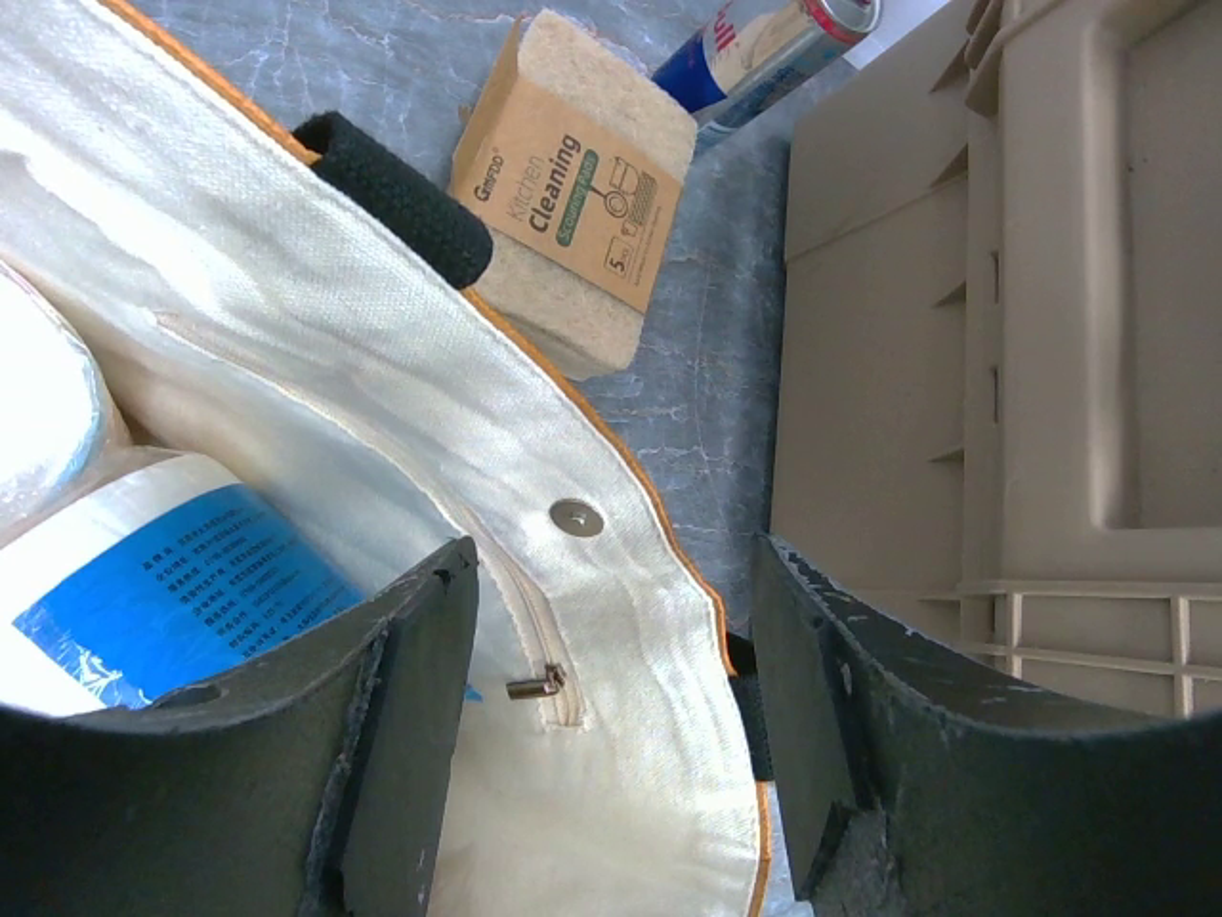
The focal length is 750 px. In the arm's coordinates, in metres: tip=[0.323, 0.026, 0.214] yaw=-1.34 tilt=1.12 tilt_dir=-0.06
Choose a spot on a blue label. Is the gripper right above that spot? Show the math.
Blue label: pixel (214, 583)
Where the gripper would land: (368, 578)
Offset right in the image: about -0.066 m
Offset up in the image: about -0.004 m
Image right, in the arm's axes = (cos(yaw), sin(yaw)) = (cos(-1.34), sin(-1.34)) = (0.229, -0.973)
Image up, in the arm's axes = (-sin(yaw), cos(yaw)) = (0.973, 0.229)
Move = offset right * image right + offset up * image up = -0.066 * (0.229, -0.973) + (-0.004) * (0.973, 0.229) = (-0.019, 0.063) m
Target = tip + move = (0.323, 0.026) + (-0.019, 0.063) = (0.304, 0.089) m
Distance to move = sqrt((-0.019)^2 + 0.063^2) = 0.066 m
Lined up (within 0.02 m)? 0.066 >= 0.02, so no
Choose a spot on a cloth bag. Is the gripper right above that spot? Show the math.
Cloth bag: pixel (264, 329)
Where the gripper would land: (368, 578)
Offset right in the image: about -0.063 m
Offset up in the image: about 0.045 m
Image right, in the arm's axes = (cos(yaw), sin(yaw)) = (cos(-1.34), sin(-1.34)) = (0.229, -0.973)
Image up, in the arm's axes = (-sin(yaw), cos(yaw)) = (0.973, 0.229)
Move = offset right * image right + offset up * image up = -0.063 * (0.229, -0.973) + 0.045 * (0.973, 0.229) = (0.029, 0.072) m
Target = tip + move = (0.323, 0.026) + (0.029, 0.072) = (0.352, 0.098) m
Distance to move = sqrt(0.029^2 + 0.072^2) = 0.078 m
Lined up (within 0.02 m)? 0.078 >= 0.02, so no
